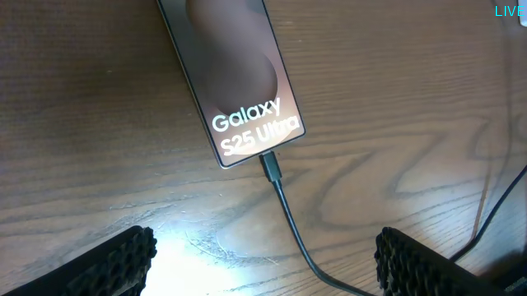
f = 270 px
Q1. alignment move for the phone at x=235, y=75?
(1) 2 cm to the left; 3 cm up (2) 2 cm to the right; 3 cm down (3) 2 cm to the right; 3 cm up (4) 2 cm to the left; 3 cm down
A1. 1

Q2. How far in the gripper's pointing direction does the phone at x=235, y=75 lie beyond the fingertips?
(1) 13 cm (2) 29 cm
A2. 1

